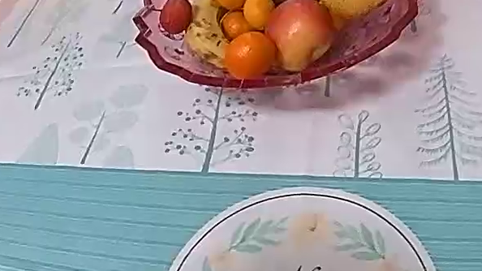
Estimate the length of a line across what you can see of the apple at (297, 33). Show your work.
Real span ≈ 5.8 cm
Edge pixels: (273, 44), (332, 18)
Apparent span = √((332 − 273)² + (44 − 18)²) = 64 px
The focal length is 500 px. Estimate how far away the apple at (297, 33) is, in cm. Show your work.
Depth = focal length × real span ÷ apparent span = 500 × 5.8 ÷ 64 = 45.3 cm
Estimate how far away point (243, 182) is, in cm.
40.7
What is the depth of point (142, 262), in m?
0.374
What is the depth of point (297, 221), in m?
0.377
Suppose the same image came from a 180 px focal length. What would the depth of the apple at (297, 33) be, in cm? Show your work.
Depth = focal length × real span ÷ apparent span = 180 × 5.8 ÷ 64 = 16.3 cm
